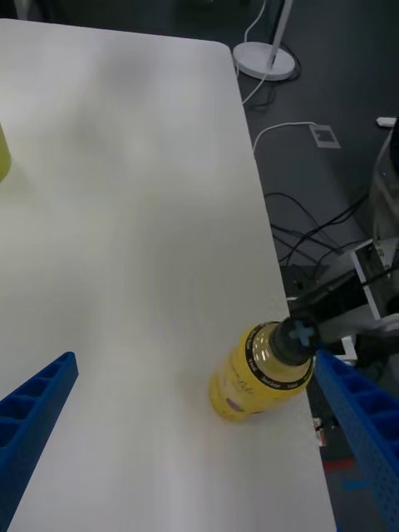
(1) Camera-frame coordinates of the bottle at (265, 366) (x right, y down, z forward), in inches?
Solution: (1.9, 2.9, 9.4)
